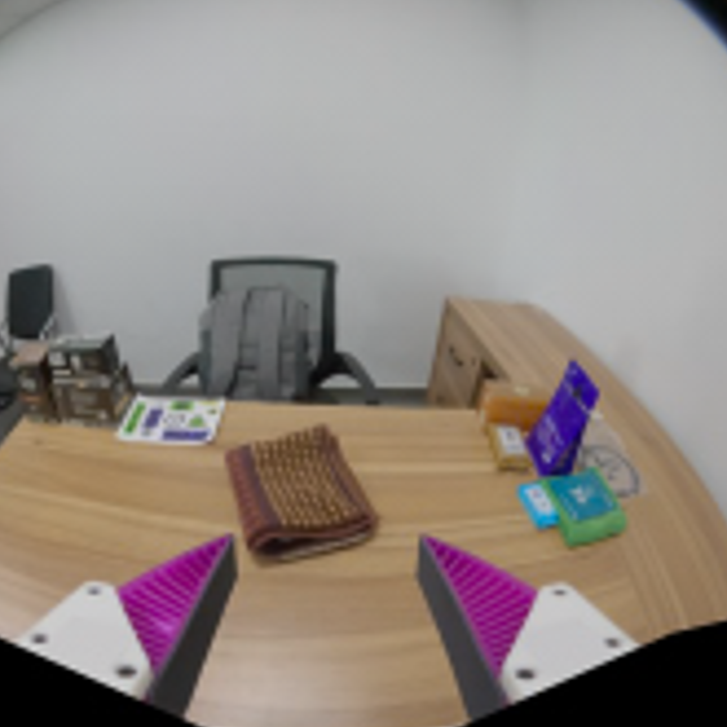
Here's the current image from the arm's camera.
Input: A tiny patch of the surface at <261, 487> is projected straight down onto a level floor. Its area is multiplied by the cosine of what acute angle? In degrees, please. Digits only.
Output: 13
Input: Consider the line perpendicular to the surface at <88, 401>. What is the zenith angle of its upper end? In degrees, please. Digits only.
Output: 86
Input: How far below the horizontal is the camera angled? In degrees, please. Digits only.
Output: 29
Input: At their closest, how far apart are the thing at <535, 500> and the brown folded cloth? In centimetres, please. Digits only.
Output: 24.4
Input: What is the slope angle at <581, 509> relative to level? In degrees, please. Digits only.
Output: 3
